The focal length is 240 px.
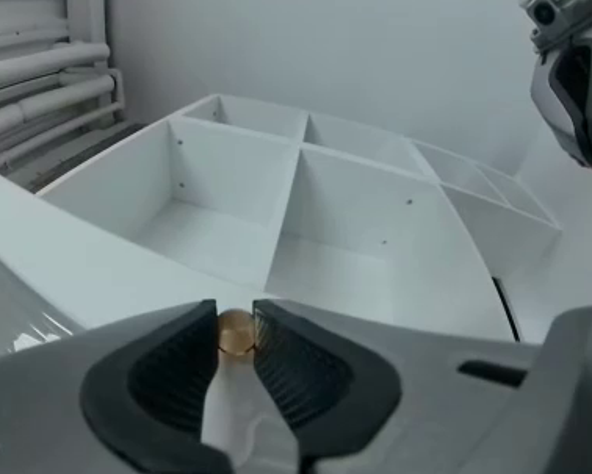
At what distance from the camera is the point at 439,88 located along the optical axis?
83.1 centimetres

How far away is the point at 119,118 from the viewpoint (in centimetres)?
102.7

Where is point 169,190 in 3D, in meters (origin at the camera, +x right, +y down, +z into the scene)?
(-0.339, -0.121, 0.569)

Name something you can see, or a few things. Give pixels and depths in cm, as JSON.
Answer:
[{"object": "small brass knob", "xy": [235, 332], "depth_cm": 11.2}]

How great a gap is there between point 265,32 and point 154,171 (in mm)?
772

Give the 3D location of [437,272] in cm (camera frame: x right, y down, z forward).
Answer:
(26.4, 7.2, 43.8)

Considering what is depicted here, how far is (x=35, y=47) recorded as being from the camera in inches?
17.88

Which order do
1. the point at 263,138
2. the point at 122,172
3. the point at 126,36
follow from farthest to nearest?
1. the point at 126,36
2. the point at 263,138
3. the point at 122,172

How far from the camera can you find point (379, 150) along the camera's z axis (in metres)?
0.73

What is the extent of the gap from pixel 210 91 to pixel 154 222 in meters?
0.77

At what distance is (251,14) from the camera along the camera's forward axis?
0.69 meters

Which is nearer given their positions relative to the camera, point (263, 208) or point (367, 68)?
point (263, 208)

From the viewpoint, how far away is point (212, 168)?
1.733 feet

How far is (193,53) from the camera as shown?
80.3 cm

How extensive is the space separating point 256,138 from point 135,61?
1.05 metres

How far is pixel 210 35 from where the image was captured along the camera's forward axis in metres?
0.74

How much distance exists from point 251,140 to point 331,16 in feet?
2.34

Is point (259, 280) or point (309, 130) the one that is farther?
point (309, 130)
